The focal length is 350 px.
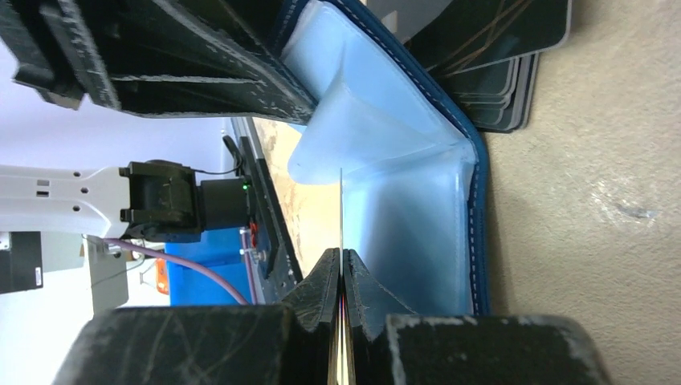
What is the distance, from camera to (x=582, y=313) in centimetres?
9.3

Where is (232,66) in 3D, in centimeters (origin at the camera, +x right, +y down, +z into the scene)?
(-4.3, -4.9, 13.0)

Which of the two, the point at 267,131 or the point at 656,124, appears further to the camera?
the point at 267,131

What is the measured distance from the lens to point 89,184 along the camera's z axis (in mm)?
327

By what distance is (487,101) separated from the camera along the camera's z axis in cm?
10.5

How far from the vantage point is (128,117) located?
0.604 metres

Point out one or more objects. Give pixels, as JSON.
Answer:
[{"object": "thin card", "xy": [340, 208]}]

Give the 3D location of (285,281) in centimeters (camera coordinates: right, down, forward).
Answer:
(-6.4, 8.7, 36.1)

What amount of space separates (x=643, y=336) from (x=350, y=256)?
0.084 meters

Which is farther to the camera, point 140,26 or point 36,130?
point 36,130

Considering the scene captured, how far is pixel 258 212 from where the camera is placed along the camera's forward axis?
41.0cm

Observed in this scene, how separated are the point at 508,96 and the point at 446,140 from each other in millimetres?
28

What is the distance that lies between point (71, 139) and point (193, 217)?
1.244 ft

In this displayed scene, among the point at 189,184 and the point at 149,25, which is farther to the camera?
the point at 189,184

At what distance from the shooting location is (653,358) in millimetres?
79

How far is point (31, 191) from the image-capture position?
29.7cm

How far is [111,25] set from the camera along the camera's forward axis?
0.357ft

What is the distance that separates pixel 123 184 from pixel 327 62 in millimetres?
313
